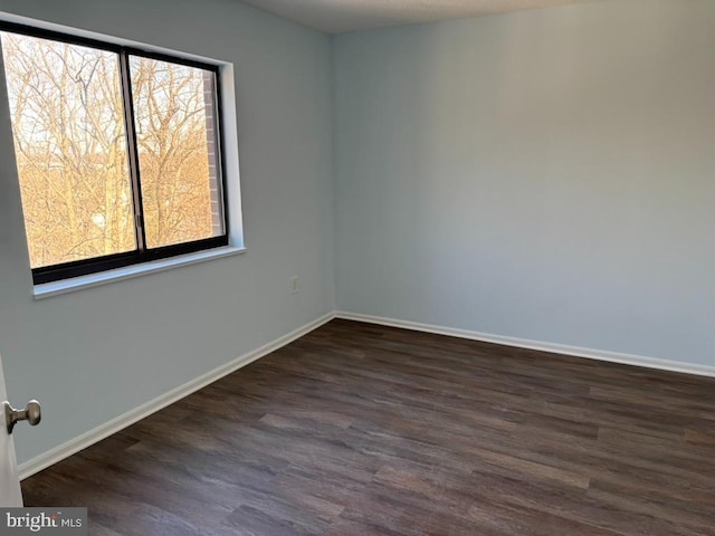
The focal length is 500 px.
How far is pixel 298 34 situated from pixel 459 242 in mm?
2008

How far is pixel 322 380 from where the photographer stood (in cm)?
332

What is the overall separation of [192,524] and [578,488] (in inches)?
63.8

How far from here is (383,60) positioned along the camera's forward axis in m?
3.97

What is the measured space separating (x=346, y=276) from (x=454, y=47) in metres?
2.05

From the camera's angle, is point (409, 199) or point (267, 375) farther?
point (409, 199)

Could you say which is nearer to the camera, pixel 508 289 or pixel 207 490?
pixel 207 490

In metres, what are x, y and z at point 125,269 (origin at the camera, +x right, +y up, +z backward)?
(-1.27, -0.01, -2.76)

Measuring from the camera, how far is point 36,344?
2.28m

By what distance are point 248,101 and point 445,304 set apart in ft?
7.09

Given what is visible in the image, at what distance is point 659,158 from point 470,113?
4.24ft

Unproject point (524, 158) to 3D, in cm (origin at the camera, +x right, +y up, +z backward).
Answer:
(121, 80, -364)

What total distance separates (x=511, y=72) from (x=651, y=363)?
2.26 m

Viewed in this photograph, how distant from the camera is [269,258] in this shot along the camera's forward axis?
375 cm

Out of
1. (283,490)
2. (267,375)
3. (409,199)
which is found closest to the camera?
(283,490)

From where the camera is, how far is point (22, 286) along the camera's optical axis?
2219 mm

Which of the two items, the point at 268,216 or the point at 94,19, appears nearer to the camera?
the point at 94,19

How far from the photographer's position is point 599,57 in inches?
130

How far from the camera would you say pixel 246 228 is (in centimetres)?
349

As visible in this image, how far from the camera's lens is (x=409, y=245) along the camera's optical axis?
418 centimetres

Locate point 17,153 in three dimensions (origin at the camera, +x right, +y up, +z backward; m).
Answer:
(-1.52, 0.51, -2.25)

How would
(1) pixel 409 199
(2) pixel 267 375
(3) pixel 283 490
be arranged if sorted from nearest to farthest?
(3) pixel 283 490
(2) pixel 267 375
(1) pixel 409 199

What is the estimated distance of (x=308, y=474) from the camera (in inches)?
91.0
